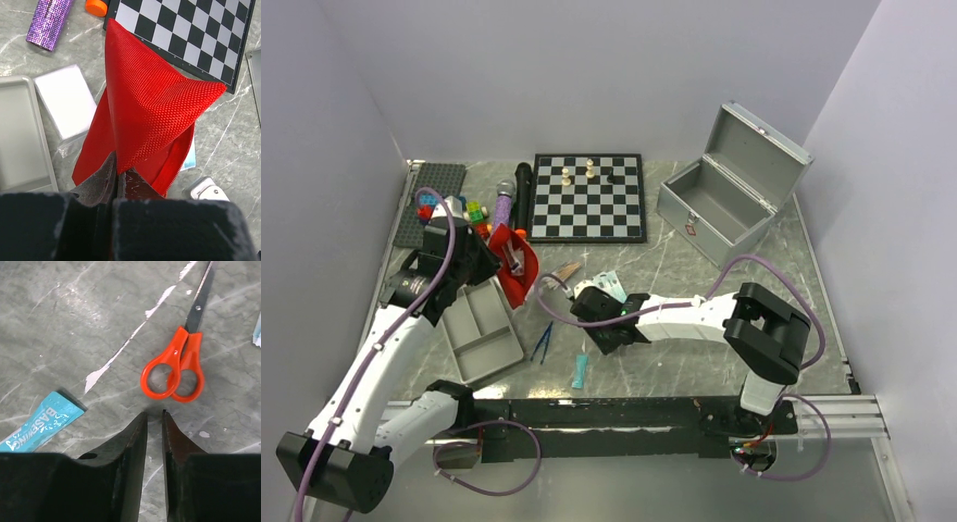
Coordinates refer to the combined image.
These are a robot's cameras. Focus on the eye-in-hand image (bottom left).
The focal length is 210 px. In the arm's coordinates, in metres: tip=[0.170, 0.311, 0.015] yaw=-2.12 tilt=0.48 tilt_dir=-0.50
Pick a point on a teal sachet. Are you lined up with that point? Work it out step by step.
Teal sachet: at (35, 425)
Going straight down, the gripper lands at: (154, 416)
Offset right in the picture ≈ -0.081 m
Offset up in the picture ≈ -0.003 m
Picture right, in the arm's axes = (cos(yaw), sin(yaw)) = (cos(-2.12), sin(-2.12)) = (-0.522, -0.853)
Picture up, in the arm's axes = (-sin(yaw), cos(yaw)) = (0.853, -0.522)
Move = offset right × picture right + offset up × picture up = -0.081 × (-0.522, -0.853) + (-0.003) × (0.853, -0.522) = (0.040, 0.071) m
Target = tip + move = (0.170, 0.311) + (0.040, 0.071) = (0.210, 0.382) m
Length of the move = √(0.040² + 0.071²) = 0.081 m
Lined up (within 0.02 m)? 0.081 ≥ 0.02, so no
